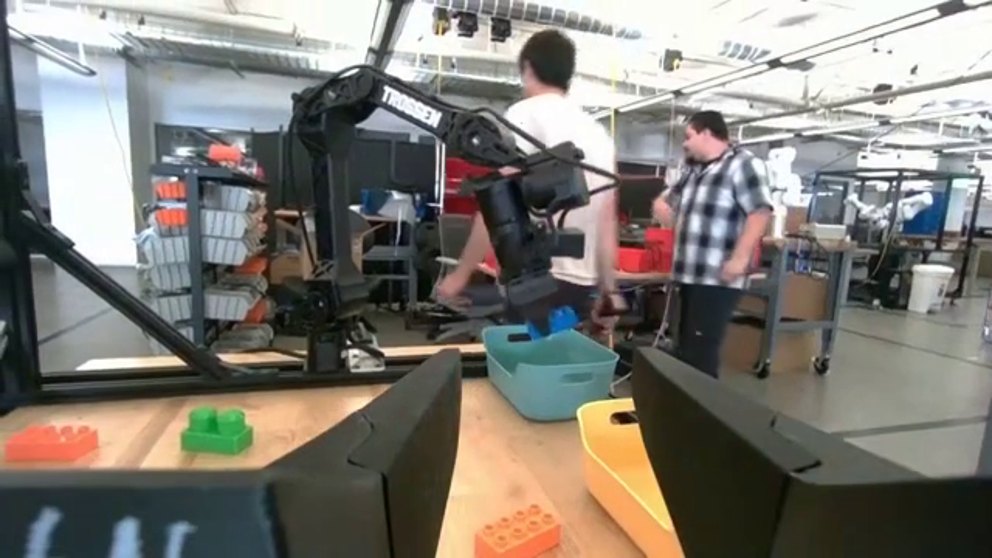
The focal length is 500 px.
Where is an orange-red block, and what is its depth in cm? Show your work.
Location: (521, 535)
Edge pixels: (479, 531), (560, 531)
Span in the image = 560 − 479 = 81 px
Physical span ≈ 6.5 cm
Distance from the camera = focal length × physical span / span in the image = 500 × 6.5 / 81 = 40.1 cm
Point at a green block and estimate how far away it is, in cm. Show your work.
Location: (219, 433)
Edge pixels: (185, 429), (251, 433)
Span in the image = √((251 − 185)² + (433 − 429)²) = 66 px
Physical span ≈ 6.6 cm
Distance from the camera = focal length × physical span / span in the image = 500 × 6.6 / 66 = 50.0 cm
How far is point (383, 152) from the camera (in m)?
3.870
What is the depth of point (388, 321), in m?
3.815
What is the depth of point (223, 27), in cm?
425.3
